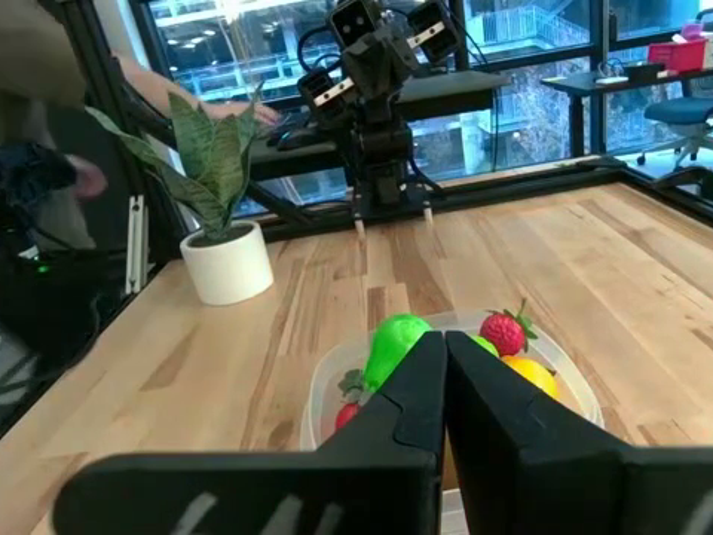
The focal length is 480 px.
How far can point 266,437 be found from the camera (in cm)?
37.5

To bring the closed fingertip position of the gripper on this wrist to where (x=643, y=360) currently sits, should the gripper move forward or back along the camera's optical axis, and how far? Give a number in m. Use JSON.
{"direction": "forward", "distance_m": 0.252}

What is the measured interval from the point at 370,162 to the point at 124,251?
0.491 m

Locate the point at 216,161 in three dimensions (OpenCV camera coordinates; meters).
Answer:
(-0.164, -0.125, 0.585)

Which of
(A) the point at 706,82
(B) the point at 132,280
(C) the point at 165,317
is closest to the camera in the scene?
(C) the point at 165,317

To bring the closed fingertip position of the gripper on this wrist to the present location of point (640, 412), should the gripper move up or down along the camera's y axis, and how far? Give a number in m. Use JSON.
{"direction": "down", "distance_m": 0.081}

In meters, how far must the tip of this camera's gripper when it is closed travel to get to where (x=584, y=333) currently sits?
0.352

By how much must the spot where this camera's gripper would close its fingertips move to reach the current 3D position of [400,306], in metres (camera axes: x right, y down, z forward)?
(0.029, 0.024, 0.417)

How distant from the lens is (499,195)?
78.8 centimetres

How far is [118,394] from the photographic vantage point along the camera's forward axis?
18.87 inches

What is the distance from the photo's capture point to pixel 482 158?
343.9 centimetres

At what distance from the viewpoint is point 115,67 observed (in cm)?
69.9

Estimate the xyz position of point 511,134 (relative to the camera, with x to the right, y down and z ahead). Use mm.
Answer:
(1147, -978, 3452)

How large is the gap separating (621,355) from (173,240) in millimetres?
731

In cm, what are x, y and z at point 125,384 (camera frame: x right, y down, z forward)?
(-22.7, 11.6, 49.4)

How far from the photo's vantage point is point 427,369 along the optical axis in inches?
3.26

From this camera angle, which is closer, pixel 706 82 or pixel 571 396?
pixel 571 396

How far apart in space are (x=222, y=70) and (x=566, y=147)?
2.505 m

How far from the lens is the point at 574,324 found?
0.424 m

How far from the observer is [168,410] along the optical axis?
0.437 metres

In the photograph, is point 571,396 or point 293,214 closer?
point 571,396

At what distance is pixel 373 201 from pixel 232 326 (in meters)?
0.344

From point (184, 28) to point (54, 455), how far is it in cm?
338.6

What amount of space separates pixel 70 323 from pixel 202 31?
3077mm

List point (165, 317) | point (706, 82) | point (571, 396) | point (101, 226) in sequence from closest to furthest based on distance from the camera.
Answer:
point (571, 396) → point (165, 317) → point (101, 226) → point (706, 82)

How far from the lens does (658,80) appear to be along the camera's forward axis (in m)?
2.192

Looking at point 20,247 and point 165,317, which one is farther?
point 20,247
